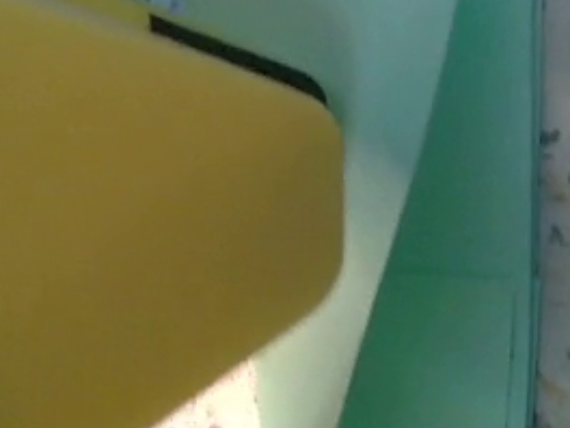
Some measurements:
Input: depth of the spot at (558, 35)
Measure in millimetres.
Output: about 100 millimeters
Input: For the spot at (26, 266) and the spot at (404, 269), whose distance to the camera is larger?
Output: the spot at (404, 269)
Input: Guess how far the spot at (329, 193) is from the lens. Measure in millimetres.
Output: about 63 millimeters
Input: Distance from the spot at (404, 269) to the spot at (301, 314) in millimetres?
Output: about 52 millimeters
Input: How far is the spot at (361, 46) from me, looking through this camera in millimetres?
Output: about 115 millimeters
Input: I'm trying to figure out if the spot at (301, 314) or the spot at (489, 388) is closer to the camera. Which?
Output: the spot at (301, 314)
